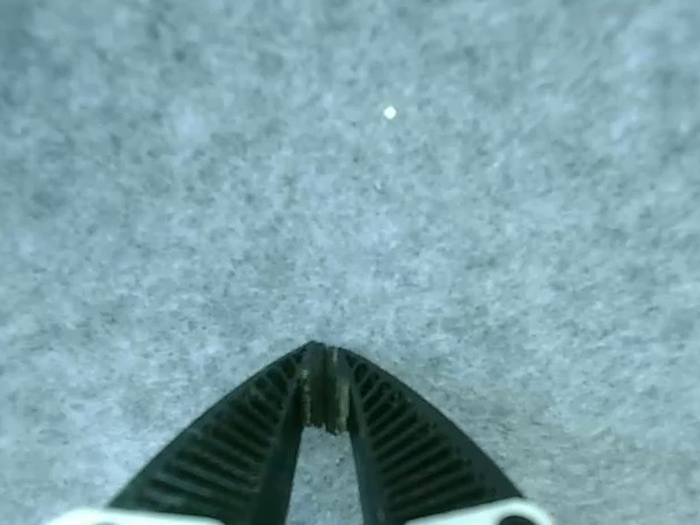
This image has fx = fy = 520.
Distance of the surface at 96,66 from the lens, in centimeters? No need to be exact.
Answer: 9 centimeters
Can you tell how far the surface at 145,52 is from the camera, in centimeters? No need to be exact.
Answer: 9 centimeters
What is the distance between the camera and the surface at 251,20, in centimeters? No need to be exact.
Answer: 9 centimeters
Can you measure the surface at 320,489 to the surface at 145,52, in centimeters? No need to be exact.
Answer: 11 centimeters
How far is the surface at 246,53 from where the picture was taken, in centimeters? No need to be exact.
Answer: 9 centimeters
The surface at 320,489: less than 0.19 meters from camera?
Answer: yes
